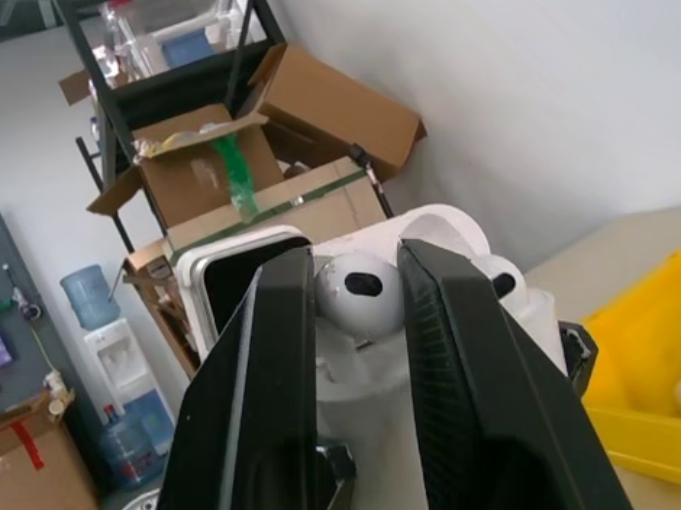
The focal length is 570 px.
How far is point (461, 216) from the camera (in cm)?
14.2
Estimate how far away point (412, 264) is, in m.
0.09
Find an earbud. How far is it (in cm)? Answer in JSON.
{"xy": [355, 283], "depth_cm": 9.6}
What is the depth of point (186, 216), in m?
1.01
